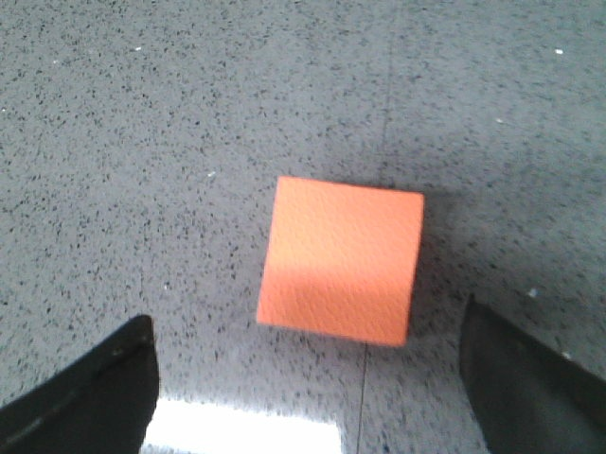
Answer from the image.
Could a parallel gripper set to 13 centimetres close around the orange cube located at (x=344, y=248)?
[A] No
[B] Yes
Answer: [B]
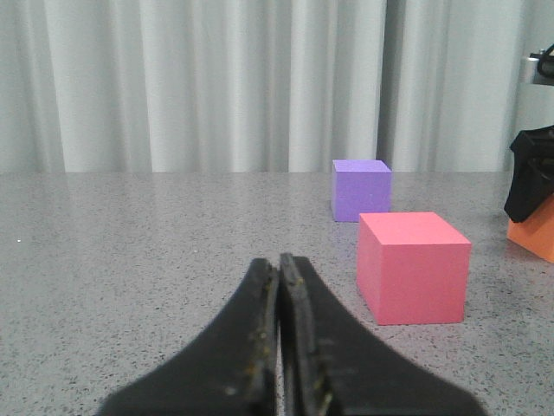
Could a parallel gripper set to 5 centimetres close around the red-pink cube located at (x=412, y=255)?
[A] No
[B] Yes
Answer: [A]
